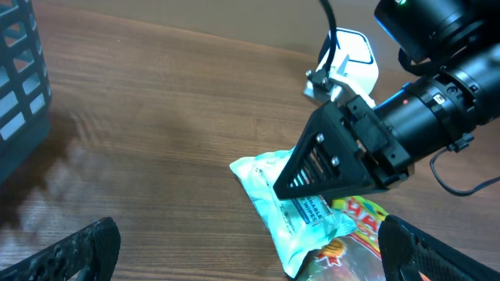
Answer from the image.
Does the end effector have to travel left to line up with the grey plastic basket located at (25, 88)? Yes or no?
Yes
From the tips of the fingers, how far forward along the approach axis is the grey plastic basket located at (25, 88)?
It's 5.6 in.
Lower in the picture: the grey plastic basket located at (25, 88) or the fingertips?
The fingertips are lower in the picture.
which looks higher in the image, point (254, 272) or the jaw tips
In the image, the jaw tips appear higher than point (254, 272).
